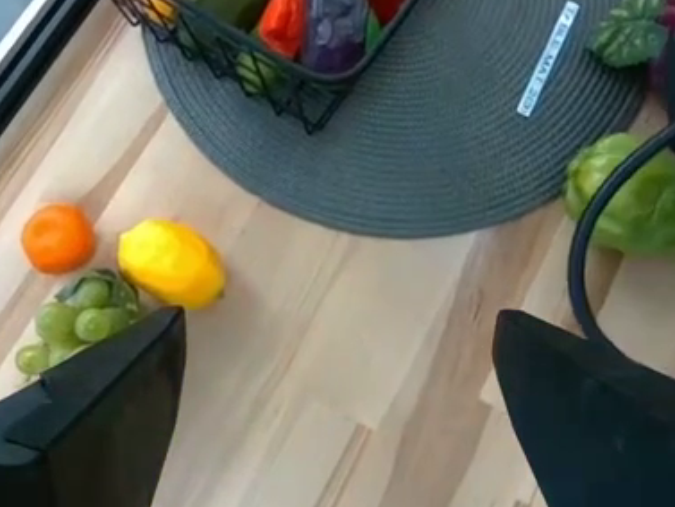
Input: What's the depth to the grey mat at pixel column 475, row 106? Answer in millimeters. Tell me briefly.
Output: The camera is separated from the grey mat at pixel column 475, row 106 by 399 millimeters.
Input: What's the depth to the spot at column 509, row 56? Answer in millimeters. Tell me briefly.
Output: The camera is separated from the spot at column 509, row 56 by 408 millimeters.
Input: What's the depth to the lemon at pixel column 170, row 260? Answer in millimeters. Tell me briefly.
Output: The camera is separated from the lemon at pixel column 170, row 260 by 326 millimeters.
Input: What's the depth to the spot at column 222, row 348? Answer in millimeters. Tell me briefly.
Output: The camera is separated from the spot at column 222, row 348 by 359 millimeters.
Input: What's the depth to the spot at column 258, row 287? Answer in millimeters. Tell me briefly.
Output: The camera is separated from the spot at column 258, row 287 by 368 millimeters.
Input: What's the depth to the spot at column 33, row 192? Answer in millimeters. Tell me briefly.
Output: The camera is separated from the spot at column 33, row 192 by 376 millimeters.
